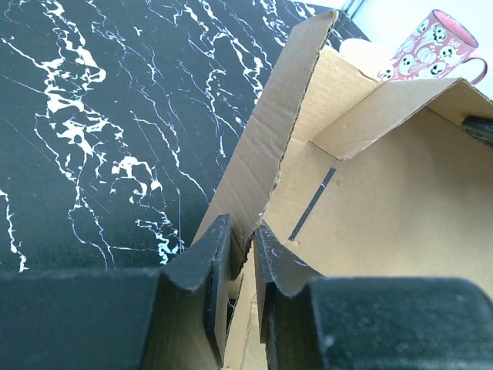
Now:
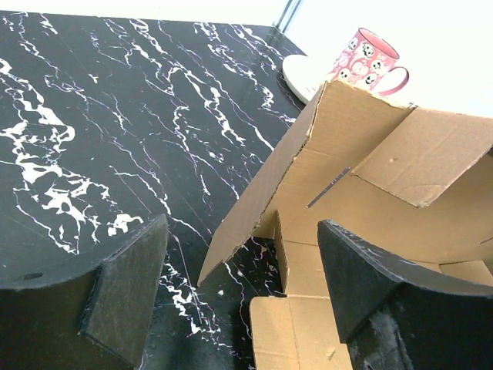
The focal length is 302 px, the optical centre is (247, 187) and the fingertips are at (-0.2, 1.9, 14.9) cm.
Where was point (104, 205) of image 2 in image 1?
[115, 145]
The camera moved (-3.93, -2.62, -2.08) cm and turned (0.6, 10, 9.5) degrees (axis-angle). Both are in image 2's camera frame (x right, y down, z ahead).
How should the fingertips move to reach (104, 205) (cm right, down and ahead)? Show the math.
In image 1: (115, 145)
Lens distortion: small
Without the rotation = (115, 145) rotated by (-0.6, -10, -9.5) degrees = (41, 173)
Parallax in x = 41 - 104 = -63 px
Pixels from centre = 41 - 247 = -206 px
Depth = (focal length * move right - pixels from centre * move ahead) / parallax = (302 * (-3.93) - (-206) * (-2.08)) / (-63) = (-1186.86 - 428.48) / (-63) = -1615.34 / (-63) = 25.6 cm
Right of the camera = (x - centre x) * depth / focal length = (104 - 247) * 25.6 / 302 = -12.1 cm
Down from the camera = (y - centre y) * depth / focal length = (205 - 187) * 25.6 / 302 = 1.5 cm
From the fingertips = (right, down, depth) - fingertips = (-12.1, 1.5, 25.6) - (-0.2, 1.9, 14.9) = (-11.9, -0.4, 10.7) cm
Would closing now pinch that exact spot? no
